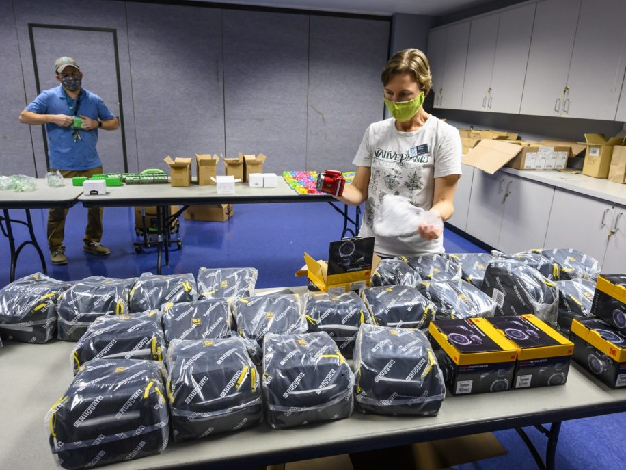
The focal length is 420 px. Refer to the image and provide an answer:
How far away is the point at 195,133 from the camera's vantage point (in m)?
6.36

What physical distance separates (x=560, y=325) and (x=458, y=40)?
5250mm

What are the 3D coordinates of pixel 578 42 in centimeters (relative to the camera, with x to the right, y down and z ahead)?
(240, -174, 378)

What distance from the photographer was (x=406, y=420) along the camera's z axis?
3.53 ft

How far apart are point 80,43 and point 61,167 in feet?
9.23

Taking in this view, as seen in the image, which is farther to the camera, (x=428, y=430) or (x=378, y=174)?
(x=378, y=174)

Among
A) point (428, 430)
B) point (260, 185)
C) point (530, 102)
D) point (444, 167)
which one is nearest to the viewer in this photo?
point (428, 430)

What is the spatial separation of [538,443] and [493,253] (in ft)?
3.22

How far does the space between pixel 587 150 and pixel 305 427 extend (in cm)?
400

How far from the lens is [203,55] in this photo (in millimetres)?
6097

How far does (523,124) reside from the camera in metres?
5.04

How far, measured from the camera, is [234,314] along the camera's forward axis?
133cm

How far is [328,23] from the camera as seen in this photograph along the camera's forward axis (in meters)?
6.33

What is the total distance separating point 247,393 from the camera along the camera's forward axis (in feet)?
3.30

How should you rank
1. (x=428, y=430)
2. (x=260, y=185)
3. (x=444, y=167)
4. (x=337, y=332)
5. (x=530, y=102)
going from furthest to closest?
(x=530, y=102) → (x=260, y=185) → (x=444, y=167) → (x=337, y=332) → (x=428, y=430)

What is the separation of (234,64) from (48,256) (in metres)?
3.69

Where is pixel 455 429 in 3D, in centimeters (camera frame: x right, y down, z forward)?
(36, 50, 107)

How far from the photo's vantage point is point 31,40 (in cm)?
559

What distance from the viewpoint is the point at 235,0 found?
590 cm

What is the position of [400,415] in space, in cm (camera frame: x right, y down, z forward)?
(23, 47, 109)

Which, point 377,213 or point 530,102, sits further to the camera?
point 530,102

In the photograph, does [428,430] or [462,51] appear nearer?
[428,430]

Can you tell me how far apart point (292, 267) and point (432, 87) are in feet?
13.3
